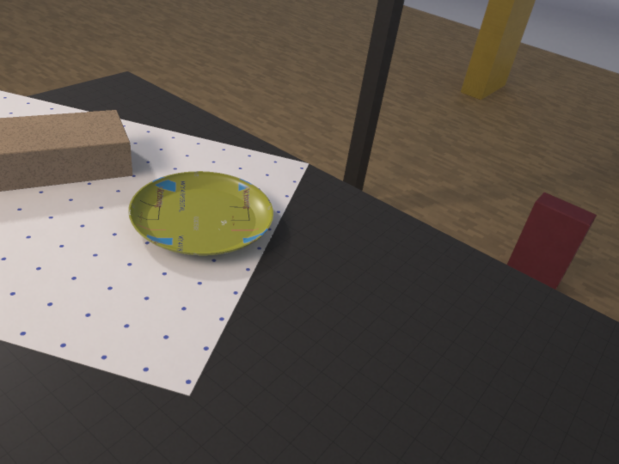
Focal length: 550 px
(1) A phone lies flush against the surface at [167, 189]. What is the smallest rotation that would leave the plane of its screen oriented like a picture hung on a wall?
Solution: about 62 deg
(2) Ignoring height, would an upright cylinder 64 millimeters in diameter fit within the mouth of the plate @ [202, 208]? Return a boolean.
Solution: true
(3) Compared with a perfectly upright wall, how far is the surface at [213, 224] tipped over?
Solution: about 90 deg
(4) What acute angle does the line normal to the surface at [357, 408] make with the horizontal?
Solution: about 90 deg
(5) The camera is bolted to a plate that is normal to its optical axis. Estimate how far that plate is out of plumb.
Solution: about 37 deg
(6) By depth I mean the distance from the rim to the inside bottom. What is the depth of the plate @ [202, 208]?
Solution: about 11 millimeters
